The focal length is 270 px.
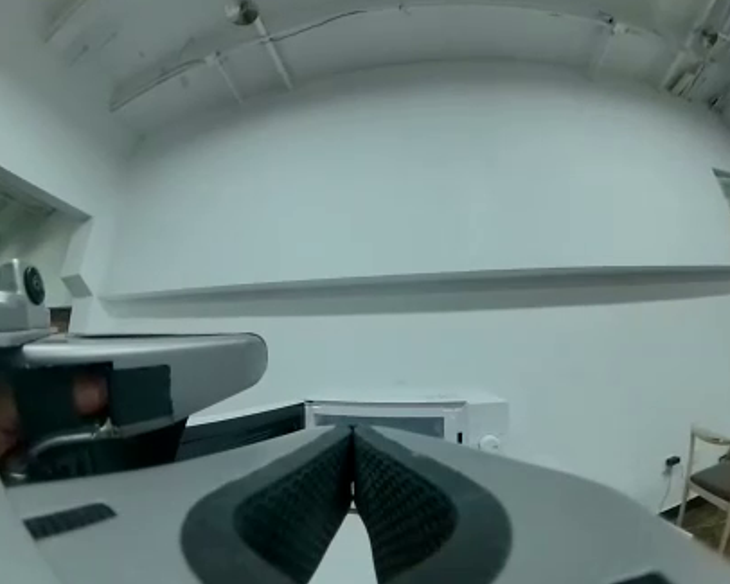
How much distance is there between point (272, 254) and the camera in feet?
4.255

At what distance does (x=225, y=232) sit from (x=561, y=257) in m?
1.683

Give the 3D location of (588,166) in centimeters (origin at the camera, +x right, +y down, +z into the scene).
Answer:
(117.7, -65.9, 112.7)

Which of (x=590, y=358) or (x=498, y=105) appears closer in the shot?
(x=590, y=358)

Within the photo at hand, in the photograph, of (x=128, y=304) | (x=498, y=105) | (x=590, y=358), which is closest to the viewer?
(x=590, y=358)

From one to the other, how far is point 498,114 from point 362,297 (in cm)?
128.1

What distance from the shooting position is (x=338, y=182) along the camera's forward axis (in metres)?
1.335

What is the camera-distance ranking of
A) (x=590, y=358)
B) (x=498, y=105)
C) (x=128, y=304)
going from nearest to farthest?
(x=590, y=358) → (x=498, y=105) → (x=128, y=304)

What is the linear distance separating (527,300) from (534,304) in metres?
0.039

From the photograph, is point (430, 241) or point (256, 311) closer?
point (430, 241)

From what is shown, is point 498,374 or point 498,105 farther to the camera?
point 498,105

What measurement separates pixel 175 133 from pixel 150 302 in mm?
1409

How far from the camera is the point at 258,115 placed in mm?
1592

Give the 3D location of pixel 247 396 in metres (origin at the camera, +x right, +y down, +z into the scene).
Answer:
(-0.603, 0.538, 1.269)

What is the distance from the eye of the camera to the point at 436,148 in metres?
1.291

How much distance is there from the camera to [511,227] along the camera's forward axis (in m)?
1.124

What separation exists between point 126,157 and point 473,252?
9.236ft

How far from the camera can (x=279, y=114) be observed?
5.104 ft

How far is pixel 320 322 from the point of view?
130.0 cm

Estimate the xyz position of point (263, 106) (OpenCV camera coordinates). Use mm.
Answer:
(-697, -1301, 1610)

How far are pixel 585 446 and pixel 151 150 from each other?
11.539ft

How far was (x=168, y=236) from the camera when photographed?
4.836 feet

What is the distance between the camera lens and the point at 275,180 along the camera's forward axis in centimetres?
140.9
